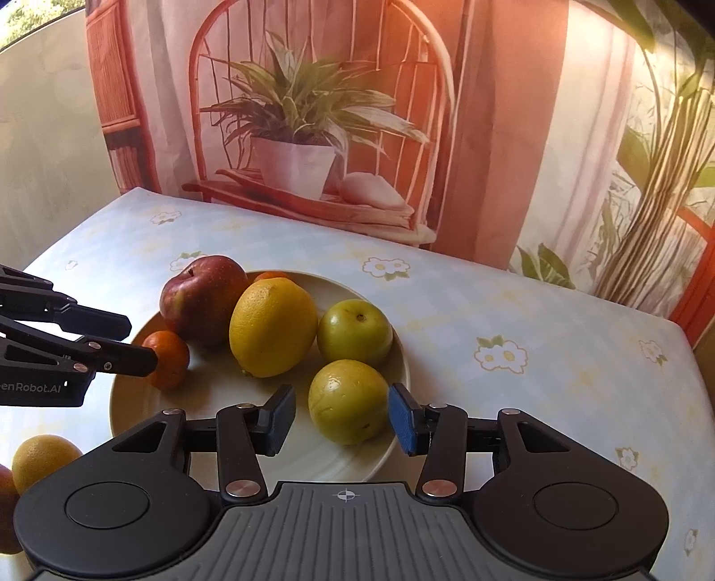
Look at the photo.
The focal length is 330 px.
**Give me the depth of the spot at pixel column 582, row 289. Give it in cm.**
38.6

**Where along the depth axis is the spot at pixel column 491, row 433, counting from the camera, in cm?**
8.3

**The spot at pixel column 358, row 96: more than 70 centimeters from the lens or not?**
no

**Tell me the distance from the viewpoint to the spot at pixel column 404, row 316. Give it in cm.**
27.3

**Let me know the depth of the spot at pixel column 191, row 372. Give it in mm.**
222

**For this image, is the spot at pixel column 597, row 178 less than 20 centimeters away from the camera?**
no

